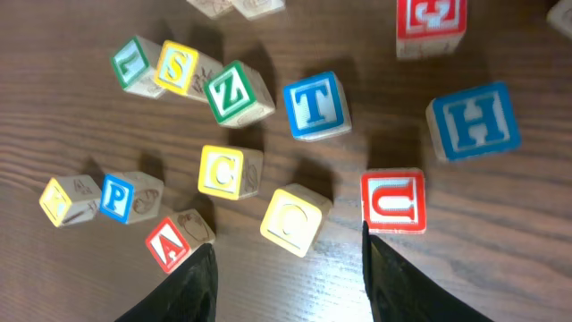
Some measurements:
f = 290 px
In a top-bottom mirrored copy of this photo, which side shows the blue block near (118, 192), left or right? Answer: Left.
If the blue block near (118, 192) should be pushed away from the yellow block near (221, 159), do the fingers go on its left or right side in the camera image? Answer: Right.
